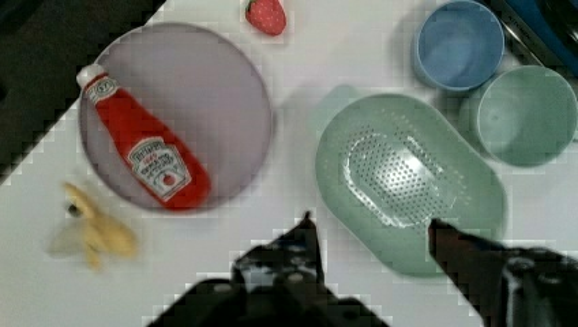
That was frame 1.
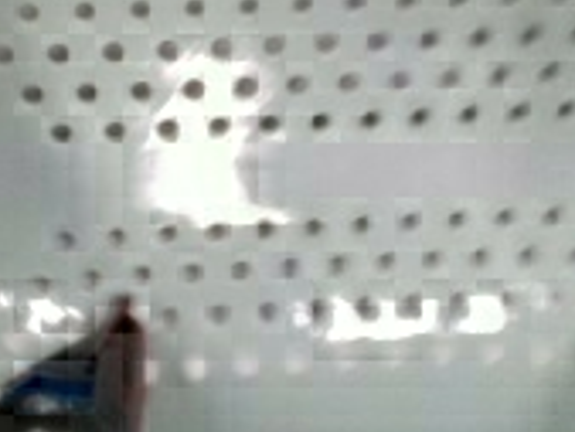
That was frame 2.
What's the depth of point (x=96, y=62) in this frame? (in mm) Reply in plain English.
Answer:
The depth is 194 millimeters.
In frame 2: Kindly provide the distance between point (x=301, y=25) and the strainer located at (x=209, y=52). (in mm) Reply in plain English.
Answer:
About 18 millimeters, straight-line.
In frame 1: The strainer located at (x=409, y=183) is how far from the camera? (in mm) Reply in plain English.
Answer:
It's about 537 millimeters away.
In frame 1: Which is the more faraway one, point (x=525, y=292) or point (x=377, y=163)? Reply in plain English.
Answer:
Point (x=377, y=163), I'd say.
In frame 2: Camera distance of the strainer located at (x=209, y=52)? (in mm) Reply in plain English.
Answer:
Close to 195 millimeters.
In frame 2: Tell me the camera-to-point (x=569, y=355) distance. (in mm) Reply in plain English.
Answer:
207 millimeters, roughly.
